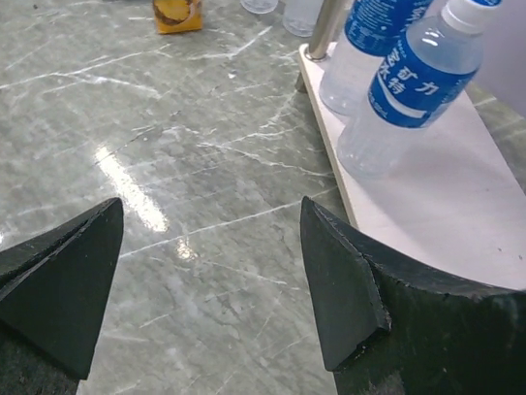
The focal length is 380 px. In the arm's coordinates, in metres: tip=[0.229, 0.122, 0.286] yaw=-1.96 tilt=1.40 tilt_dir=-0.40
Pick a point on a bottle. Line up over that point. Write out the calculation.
Bottle: pixel (434, 59)
Where the gripper would land: (209, 314)
Offset right in the picture ≈ 0.158 m
Offset up in the picture ≈ 0.140 m
Picture right, in the arm's axes = (cos(yaw), sin(yaw)) = (cos(-1.96), sin(-1.96)) = (-0.379, -0.925)
Picture up, in the arm's axes = (-sin(yaw), cos(yaw)) = (0.925, -0.379)
Move = offset right × picture right + offset up × picture up = 0.158 × (-0.379, -0.925) + 0.140 × (0.925, -0.379) = (0.070, -0.199) m
Goal = tip + move = (0.229, 0.122) + (0.070, -0.199) = (0.299, -0.077) m
Distance to move = √(0.070² + (-0.199)²) = 0.211 m
Lined up to begin with (within 0.02 m)? 0.211 ≥ 0.02, so no
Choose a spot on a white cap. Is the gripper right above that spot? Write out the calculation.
White cap: pixel (471, 7)
Where the gripper would land: (209, 314)
Offset right in the picture ≈ 0.165 m
Offset up in the picture ≈ 0.150 m
Picture right, in the arm's axes = (cos(yaw), sin(yaw)) = (cos(-1.96), sin(-1.96)) = (-0.379, -0.925)
Picture up, in the arm's axes = (-sin(yaw), cos(yaw)) = (0.925, -0.379)
Move = offset right × picture right + offset up × picture up = 0.165 × (-0.379, -0.925) + 0.150 × (0.925, -0.379) = (0.076, -0.209) m
Goal = tip + move = (0.229, 0.122) + (0.076, -0.209) = (0.305, -0.087) m
Distance to move = √(0.076² + (-0.209)²) = 0.222 m
Lined up (within 0.02 m)? 0.222 ≥ 0.02, so no
